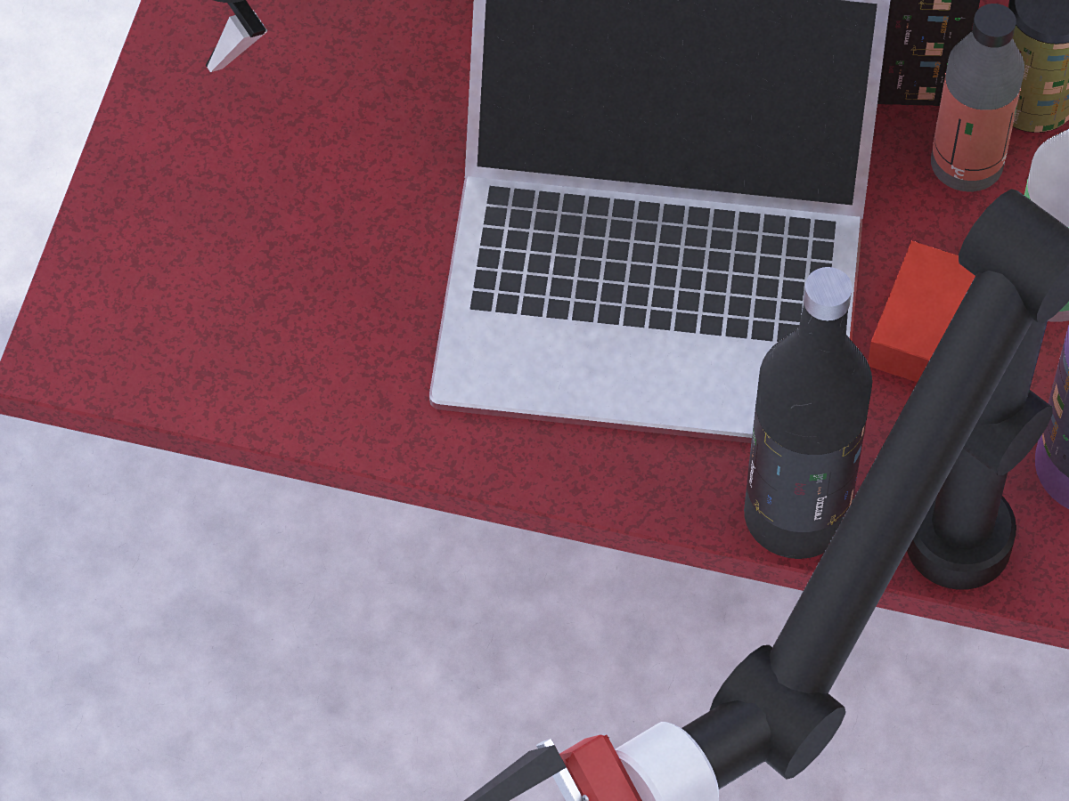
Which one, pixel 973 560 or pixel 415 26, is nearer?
pixel 973 560

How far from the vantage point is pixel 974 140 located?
2.446 metres

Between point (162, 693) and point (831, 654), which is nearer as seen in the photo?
point (831, 654)

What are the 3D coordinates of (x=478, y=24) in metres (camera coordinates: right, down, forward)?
(-0.041, -0.278, 2.429)

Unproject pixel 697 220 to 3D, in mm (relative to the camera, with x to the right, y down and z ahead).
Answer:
(123, -136, 2476)

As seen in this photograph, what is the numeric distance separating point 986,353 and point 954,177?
0.506 m

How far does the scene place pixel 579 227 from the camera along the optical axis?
2472 mm

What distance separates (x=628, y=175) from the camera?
2481 mm

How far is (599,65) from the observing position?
2435 millimetres

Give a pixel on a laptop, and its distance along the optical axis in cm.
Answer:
(651, 203), 248.3 cm

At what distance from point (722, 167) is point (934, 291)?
0.187 meters

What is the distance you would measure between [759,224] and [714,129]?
0.266 ft

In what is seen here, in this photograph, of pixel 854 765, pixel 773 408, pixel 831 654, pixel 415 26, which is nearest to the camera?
pixel 831 654

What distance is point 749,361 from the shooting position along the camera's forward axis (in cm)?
241.3

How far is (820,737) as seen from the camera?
6.689ft

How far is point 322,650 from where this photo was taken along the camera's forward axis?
3265mm

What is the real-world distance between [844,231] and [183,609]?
3.472 ft

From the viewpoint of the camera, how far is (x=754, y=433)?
7.402 ft
